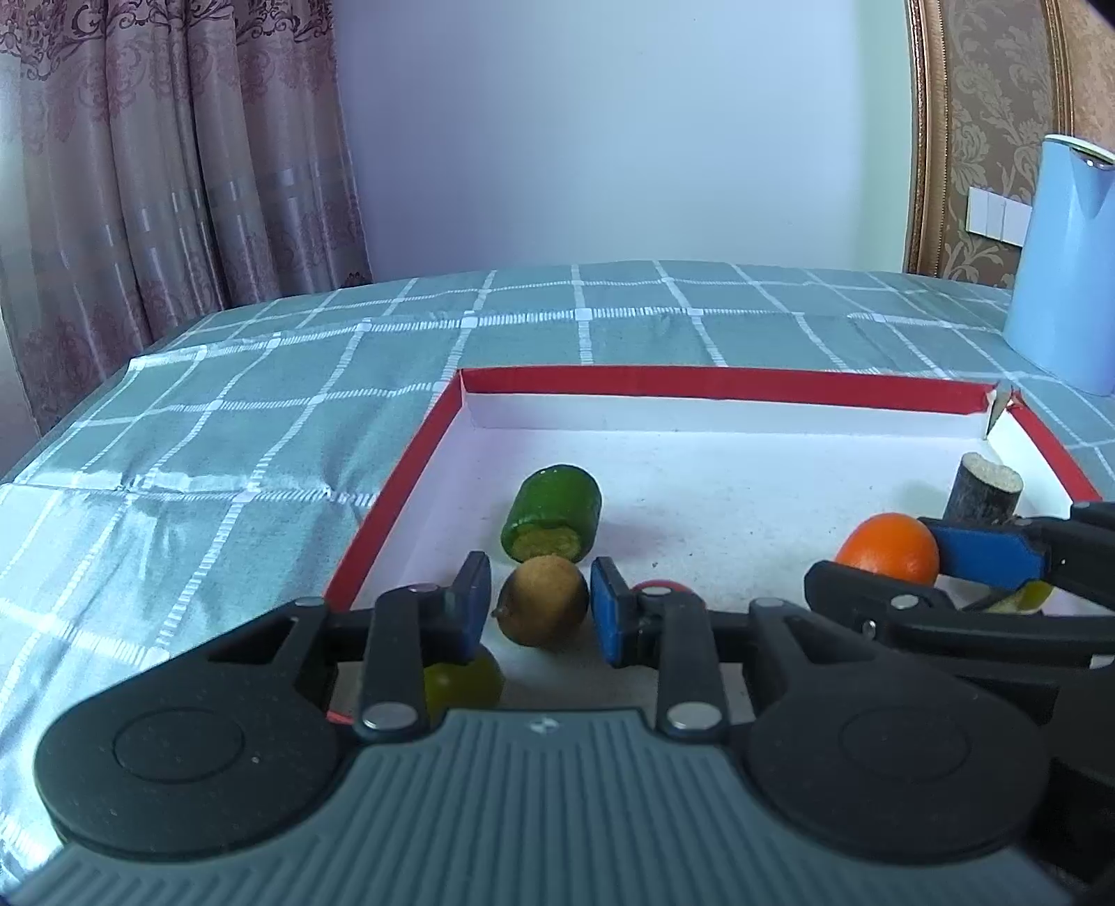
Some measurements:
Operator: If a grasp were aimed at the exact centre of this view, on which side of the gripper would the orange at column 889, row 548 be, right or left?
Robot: right
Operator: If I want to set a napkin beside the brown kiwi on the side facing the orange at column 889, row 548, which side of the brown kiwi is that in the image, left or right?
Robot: right
